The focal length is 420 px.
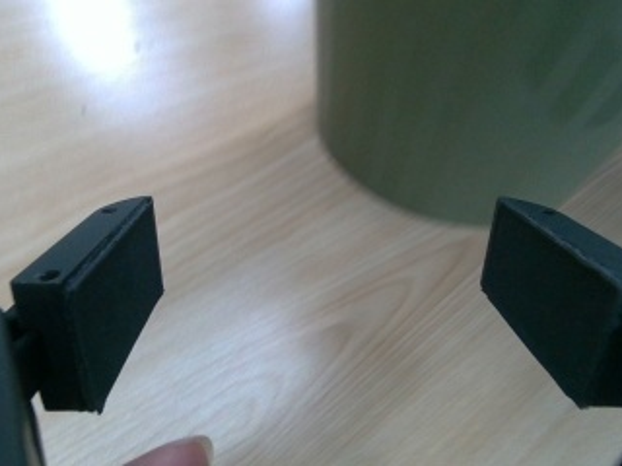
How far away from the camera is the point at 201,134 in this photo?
0.253m

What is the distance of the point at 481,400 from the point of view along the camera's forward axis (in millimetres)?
169

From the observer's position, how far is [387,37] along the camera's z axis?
16.2 cm

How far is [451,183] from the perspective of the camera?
0.648 feet

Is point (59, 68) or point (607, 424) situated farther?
point (59, 68)

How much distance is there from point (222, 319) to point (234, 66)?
0.645 ft

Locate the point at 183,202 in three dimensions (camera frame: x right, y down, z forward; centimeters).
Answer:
(-6.7, -1.6, 22.0)

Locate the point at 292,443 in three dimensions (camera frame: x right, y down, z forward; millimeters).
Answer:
(-7, 78, 154)

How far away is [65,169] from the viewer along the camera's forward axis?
0.229 m

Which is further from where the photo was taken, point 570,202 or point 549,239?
point 570,202

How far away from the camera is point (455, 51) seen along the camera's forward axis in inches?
5.89

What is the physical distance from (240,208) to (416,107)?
0.329 ft

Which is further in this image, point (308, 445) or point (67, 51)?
point (67, 51)

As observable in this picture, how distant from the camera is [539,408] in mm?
169

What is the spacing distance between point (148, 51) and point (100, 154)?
0.112 meters

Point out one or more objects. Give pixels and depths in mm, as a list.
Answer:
- bucket wall (488,96): 158 mm

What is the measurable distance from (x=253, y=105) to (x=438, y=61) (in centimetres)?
14.7

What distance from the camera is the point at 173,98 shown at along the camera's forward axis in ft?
0.898
